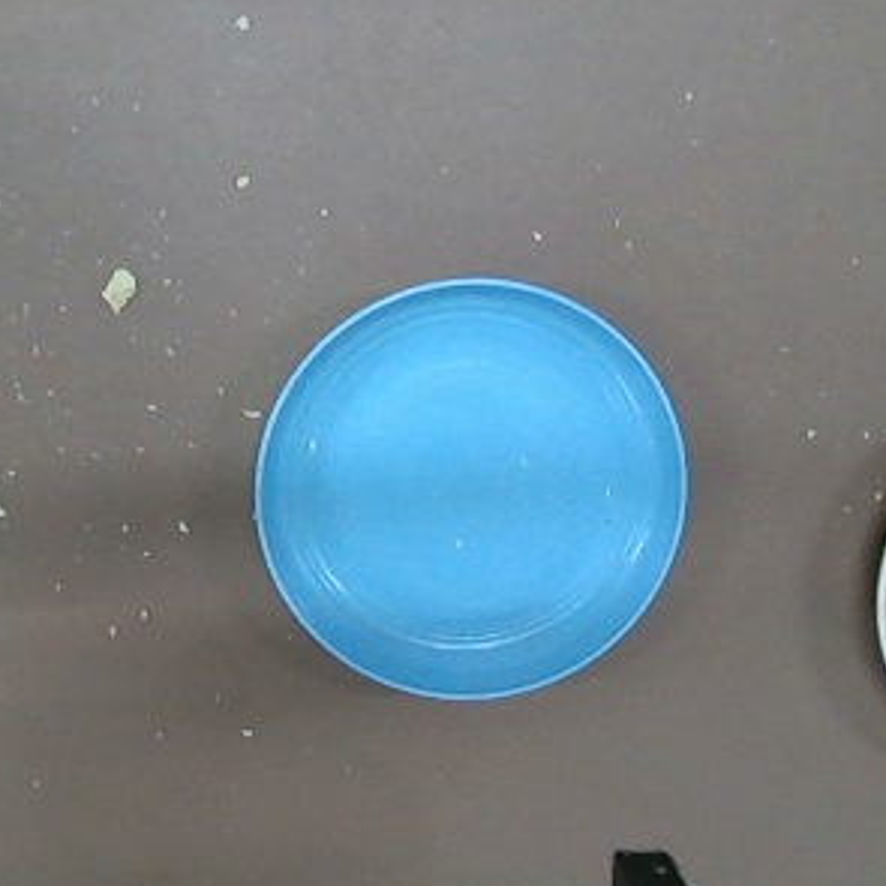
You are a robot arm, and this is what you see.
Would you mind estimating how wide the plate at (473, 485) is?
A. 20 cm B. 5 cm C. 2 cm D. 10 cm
A.
